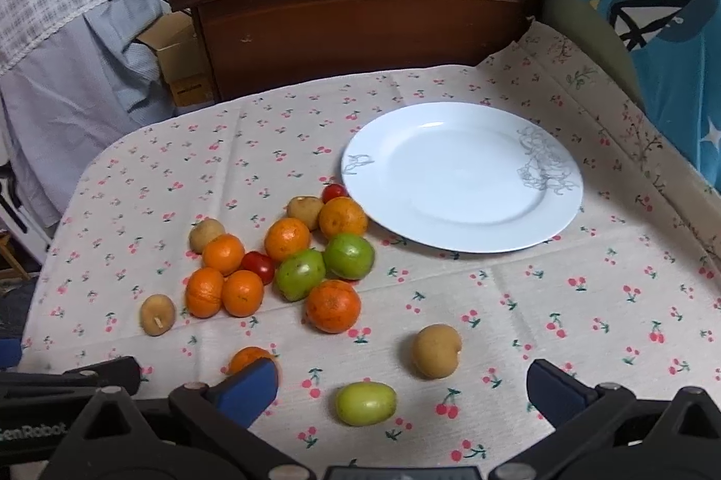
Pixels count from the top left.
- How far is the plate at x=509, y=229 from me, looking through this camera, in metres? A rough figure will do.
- 0.27 m.
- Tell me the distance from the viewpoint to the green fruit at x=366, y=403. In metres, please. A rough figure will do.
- 0.18 m.
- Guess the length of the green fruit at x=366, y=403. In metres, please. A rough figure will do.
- 0.03 m.
